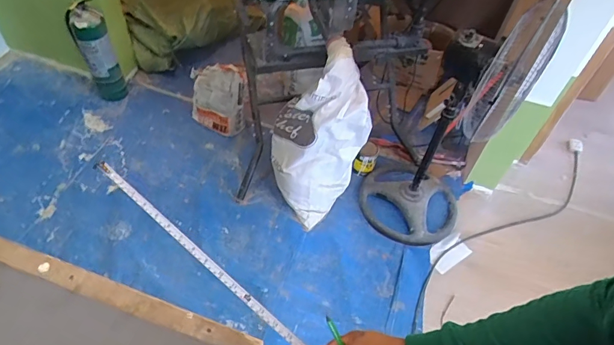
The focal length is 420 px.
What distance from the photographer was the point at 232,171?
1.91m

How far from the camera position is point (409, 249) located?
1708 mm

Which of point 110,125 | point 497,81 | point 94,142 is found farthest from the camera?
point 110,125

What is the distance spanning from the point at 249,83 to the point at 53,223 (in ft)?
3.15

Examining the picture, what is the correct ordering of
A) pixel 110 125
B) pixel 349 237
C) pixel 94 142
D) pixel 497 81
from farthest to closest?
pixel 110 125, pixel 94 142, pixel 349 237, pixel 497 81

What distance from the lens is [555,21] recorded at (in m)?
1.32

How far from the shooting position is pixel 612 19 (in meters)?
1.55

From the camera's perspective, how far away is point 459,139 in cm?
213.7

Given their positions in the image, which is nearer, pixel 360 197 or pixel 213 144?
pixel 360 197

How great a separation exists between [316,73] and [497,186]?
3.359ft

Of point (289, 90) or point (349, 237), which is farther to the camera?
point (289, 90)

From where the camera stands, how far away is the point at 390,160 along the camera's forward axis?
6.585 feet

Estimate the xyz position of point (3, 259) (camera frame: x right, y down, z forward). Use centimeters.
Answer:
(-49.3, 14.1, 67.7)

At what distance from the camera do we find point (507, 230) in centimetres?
185.9

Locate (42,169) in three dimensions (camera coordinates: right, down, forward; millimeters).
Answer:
(-1162, -12, 1840)

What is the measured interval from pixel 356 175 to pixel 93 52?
4.492 feet

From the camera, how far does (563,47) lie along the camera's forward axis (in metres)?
1.32

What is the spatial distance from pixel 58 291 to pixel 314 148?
1.05m

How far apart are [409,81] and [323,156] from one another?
40.22 inches

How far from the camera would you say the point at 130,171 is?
182.3 cm

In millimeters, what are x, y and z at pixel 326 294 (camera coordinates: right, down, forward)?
(73, 451, 1561)

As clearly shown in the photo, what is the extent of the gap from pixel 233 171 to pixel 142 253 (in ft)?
1.76
